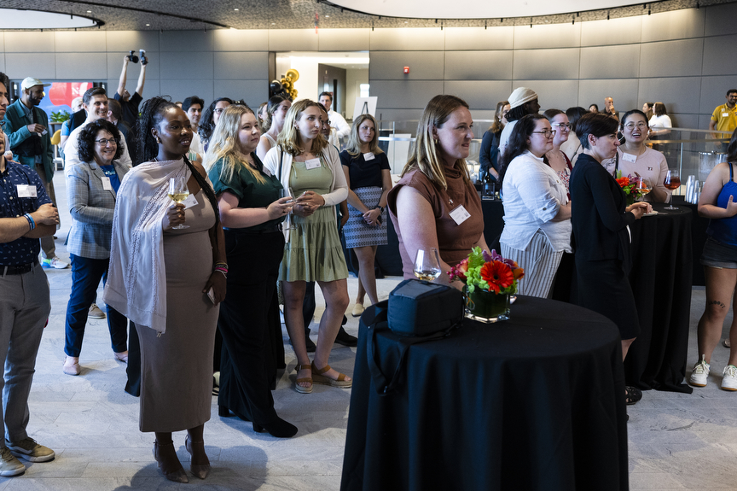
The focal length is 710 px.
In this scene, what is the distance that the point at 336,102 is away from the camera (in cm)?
2329

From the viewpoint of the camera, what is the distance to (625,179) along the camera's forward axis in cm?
428

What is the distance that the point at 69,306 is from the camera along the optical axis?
13.8ft

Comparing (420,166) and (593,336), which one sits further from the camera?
(420,166)

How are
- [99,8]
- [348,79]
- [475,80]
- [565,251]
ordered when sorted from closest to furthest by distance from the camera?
[565,251], [99,8], [475,80], [348,79]

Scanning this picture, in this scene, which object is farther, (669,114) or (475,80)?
(475,80)

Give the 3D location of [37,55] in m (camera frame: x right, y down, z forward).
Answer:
(-9.41, -5.39, 19.24)

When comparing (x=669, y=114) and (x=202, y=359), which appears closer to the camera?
(x=202, y=359)

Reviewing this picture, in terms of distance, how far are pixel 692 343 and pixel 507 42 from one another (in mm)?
13933

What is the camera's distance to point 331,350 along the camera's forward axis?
474cm

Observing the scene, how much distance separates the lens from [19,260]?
2809mm

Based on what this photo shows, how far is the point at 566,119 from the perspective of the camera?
500 cm

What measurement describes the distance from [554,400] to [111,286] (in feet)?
6.09

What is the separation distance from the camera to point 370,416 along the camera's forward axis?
200cm

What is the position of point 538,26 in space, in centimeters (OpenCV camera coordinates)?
(416, -541, 1753)

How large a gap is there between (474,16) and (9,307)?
46.9 ft

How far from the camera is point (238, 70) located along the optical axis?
19343mm

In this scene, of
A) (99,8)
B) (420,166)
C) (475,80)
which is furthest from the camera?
(475,80)

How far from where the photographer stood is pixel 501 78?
18.2 meters

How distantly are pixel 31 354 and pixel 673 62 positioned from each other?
15275 millimetres

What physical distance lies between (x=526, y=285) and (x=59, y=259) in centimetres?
530

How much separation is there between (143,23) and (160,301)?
1666cm

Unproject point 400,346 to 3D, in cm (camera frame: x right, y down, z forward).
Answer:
(8, 27, 193)
